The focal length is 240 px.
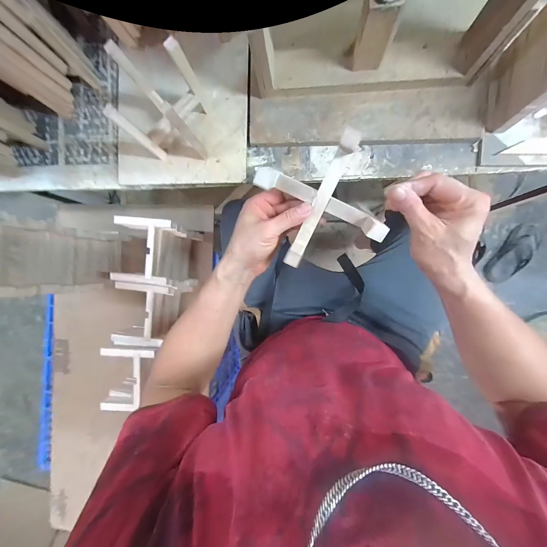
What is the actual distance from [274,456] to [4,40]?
2.336 feet

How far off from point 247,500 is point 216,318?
21.9 cm

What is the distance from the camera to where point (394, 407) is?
0.21 m

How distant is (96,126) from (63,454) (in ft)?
3.44

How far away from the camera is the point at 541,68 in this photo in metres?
0.36

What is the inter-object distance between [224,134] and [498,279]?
123.6 cm

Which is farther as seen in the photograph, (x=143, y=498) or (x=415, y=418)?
(x=415, y=418)

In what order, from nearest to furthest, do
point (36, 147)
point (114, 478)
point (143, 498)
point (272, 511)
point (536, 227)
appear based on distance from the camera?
point (272, 511), point (143, 498), point (114, 478), point (36, 147), point (536, 227)

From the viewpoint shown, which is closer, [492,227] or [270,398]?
[270,398]

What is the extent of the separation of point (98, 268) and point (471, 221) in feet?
2.79

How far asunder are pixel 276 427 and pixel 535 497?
17.7 cm

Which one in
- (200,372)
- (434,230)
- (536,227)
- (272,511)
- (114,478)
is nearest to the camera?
(272,511)

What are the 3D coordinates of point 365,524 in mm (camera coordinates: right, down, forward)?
(49, 135, 128)

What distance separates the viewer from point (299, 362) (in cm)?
29.8

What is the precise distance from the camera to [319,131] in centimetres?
48.5

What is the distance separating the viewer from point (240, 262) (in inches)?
12.51

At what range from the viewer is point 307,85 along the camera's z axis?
1.536 feet

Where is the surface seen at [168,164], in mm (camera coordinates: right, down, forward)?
(-234, -244, 531)

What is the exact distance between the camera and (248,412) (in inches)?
8.87

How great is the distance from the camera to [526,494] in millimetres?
156

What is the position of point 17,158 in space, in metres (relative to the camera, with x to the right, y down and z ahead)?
(-0.589, -0.264, 0.546)

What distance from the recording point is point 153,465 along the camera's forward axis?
0.20 metres

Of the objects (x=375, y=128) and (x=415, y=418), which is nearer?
(x=415, y=418)
